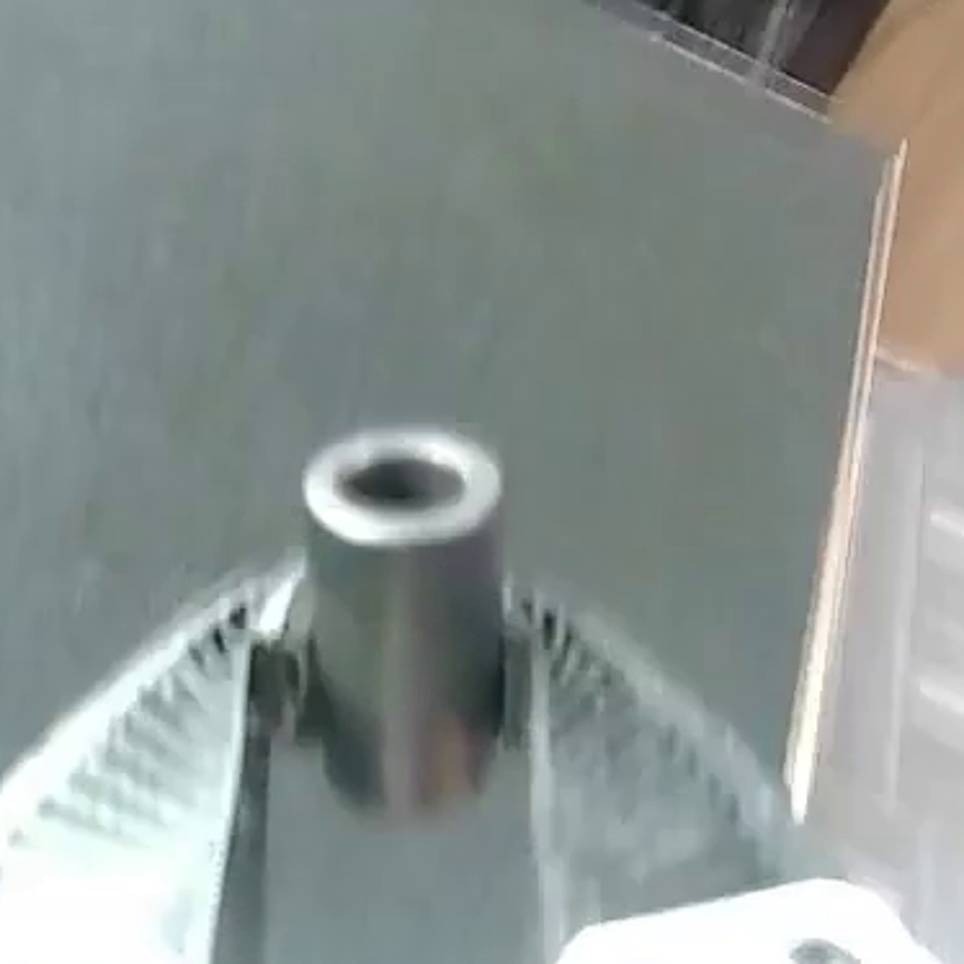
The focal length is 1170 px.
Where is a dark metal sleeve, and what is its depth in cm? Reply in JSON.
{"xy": [400, 604], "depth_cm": 11.2}
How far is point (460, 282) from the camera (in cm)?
30.1
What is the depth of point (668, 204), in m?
0.346
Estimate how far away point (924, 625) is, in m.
1.278
